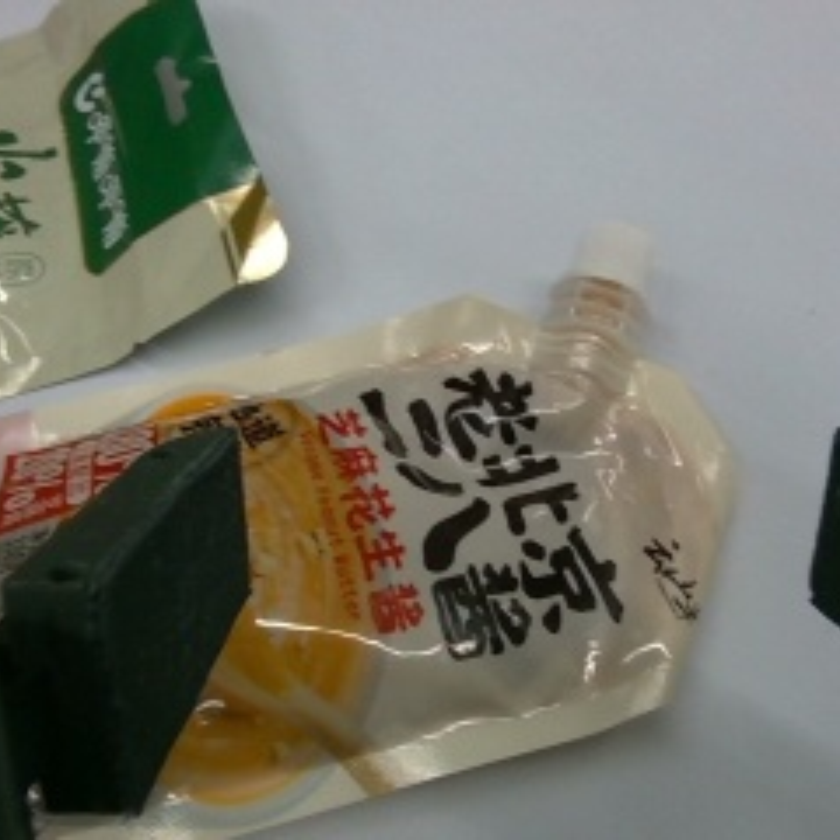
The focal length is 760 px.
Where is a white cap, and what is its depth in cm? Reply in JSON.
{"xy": [610, 257], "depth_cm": 18.3}
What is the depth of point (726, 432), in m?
0.165
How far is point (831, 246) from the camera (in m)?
0.197
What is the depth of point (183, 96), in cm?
18.8
